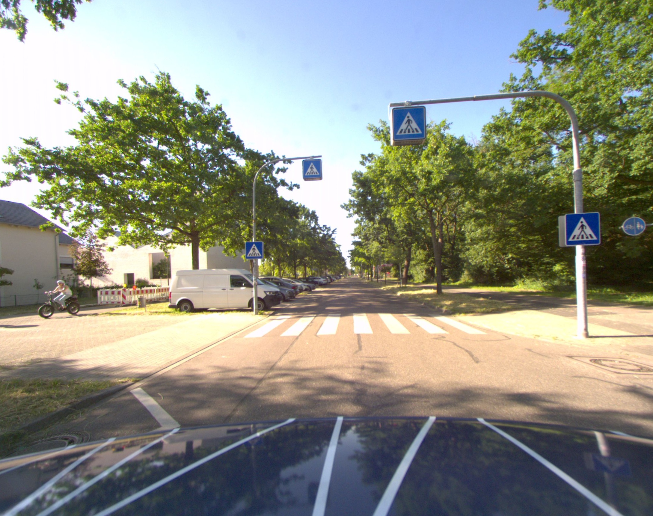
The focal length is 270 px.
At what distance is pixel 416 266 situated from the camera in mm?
49133

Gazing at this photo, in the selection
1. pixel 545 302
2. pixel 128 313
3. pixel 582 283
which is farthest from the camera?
pixel 582 283

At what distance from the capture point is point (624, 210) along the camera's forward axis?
1485 centimetres

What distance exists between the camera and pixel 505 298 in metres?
15.2

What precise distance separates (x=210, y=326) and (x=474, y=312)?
1024 cm

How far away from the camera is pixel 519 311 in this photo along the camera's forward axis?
10.4m

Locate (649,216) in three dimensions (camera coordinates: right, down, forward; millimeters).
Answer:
(15726, -2029, 12614)

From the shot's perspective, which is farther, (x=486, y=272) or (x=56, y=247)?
(x=56, y=247)

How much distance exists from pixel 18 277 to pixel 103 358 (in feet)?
91.1

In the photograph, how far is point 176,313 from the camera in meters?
13.2

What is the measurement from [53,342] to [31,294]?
80.0 feet

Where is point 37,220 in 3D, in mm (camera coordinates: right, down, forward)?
(-26797, -3399, 27321)

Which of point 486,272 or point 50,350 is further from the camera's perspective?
point 486,272

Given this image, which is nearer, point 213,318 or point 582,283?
point 213,318

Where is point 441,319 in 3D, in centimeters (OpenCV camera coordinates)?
(448, 238, 1015)

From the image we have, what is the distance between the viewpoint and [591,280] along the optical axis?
15.6 m

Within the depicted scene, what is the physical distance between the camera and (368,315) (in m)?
11.1

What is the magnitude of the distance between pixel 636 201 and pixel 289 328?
19812 millimetres

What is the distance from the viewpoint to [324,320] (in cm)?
1025

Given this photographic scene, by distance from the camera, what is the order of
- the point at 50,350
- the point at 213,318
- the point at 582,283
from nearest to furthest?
the point at 50,350 < the point at 213,318 < the point at 582,283

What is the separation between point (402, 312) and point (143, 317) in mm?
11617

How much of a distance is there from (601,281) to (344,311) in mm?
15787

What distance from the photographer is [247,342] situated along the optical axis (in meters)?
7.39
